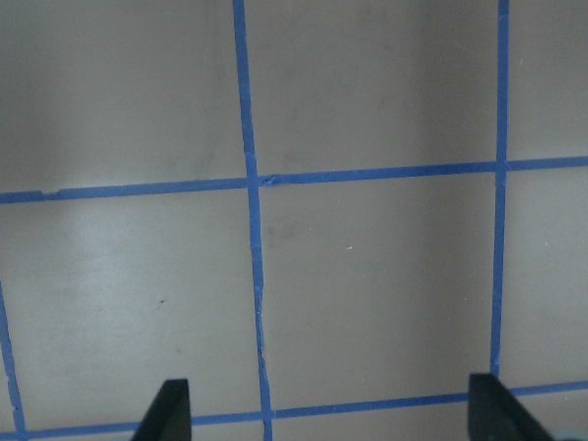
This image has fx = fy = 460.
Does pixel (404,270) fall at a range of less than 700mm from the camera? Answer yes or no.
yes
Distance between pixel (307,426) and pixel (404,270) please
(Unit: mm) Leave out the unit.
189
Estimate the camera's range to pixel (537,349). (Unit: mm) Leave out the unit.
473
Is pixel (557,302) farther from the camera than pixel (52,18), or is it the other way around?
pixel (557,302)
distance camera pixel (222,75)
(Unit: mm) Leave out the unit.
403
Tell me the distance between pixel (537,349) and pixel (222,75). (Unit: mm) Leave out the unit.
414
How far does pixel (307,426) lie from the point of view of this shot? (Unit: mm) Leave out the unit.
470
